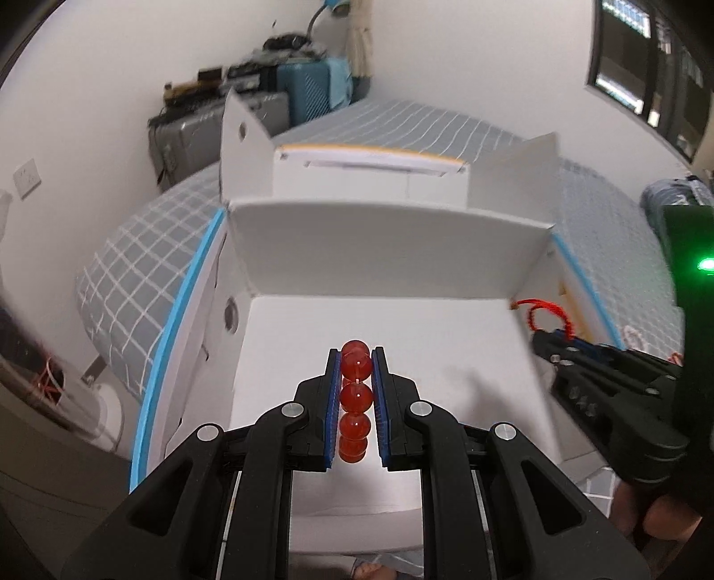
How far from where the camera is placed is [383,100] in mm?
1013

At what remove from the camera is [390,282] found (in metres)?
0.290

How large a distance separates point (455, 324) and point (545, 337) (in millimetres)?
137

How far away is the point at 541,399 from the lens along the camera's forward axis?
22.9 centimetres

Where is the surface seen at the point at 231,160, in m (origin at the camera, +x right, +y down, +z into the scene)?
(-0.116, -0.125, 0.217)

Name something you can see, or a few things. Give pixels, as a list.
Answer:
- green indicator light (706, 264)

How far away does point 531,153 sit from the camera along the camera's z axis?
0.855ft

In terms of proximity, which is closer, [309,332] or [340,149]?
[309,332]

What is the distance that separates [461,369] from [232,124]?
332 mm

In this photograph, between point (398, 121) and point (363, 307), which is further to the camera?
point (398, 121)

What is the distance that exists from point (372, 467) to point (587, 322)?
0.756 ft

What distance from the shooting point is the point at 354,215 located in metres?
0.227

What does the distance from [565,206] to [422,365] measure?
0.747m

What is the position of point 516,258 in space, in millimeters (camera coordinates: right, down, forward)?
(180, -38, 267)

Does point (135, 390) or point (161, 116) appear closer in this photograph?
point (135, 390)

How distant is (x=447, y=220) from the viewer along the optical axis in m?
0.233

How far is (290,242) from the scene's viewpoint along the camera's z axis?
244 mm

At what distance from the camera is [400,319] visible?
0.291 meters
